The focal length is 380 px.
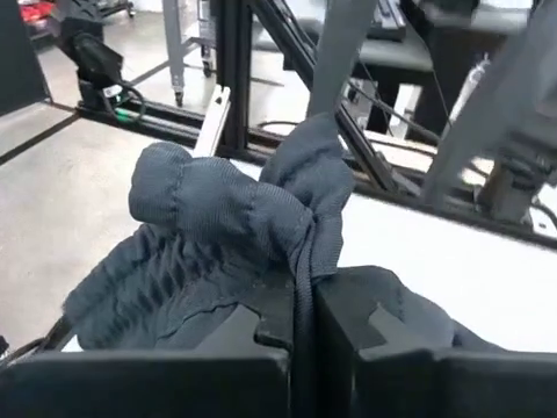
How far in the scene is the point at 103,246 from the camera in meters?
1.501

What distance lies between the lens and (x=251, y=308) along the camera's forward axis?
0.237 feet

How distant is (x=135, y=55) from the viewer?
125.28 inches

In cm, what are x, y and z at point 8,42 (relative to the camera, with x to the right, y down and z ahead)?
(-155.0, -95.6, 206.7)

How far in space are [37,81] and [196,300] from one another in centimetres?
277.4

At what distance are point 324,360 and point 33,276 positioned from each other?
159.5 cm

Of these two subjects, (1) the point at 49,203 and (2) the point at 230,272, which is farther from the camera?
(1) the point at 49,203

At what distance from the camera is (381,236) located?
0.446 m

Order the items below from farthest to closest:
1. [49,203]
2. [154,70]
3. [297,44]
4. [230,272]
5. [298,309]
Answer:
1. [154,70]
2. [49,203]
3. [297,44]
4. [230,272]
5. [298,309]

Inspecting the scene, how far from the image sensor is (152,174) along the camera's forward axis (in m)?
0.123

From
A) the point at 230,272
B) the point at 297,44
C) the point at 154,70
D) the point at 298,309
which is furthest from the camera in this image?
the point at 154,70

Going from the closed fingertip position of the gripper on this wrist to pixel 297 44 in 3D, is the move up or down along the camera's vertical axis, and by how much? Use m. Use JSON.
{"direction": "up", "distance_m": 0.212}

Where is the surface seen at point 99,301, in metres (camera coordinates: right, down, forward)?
(-0.070, 0.036, 0.143)

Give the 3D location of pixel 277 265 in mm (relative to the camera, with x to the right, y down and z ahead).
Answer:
(0, 15, 99)

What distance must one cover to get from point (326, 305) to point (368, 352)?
0.018m

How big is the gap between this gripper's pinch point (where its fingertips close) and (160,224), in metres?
0.049

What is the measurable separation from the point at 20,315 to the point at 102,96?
105.4 cm

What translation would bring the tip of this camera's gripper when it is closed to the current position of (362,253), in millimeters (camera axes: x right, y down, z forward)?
(88, 31, 314)

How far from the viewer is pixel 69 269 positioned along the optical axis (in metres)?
1.393

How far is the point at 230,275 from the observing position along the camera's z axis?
119 millimetres

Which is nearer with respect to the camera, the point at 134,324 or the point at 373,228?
the point at 134,324

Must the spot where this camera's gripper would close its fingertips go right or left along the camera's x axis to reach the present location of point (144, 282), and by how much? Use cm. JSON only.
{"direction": "left", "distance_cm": 5.5}

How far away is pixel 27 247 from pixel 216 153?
1.338 meters

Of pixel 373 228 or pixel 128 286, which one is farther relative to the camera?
pixel 373 228

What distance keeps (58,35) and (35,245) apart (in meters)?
1.249

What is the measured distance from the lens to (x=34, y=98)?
2306 millimetres

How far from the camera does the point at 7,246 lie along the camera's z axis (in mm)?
1454
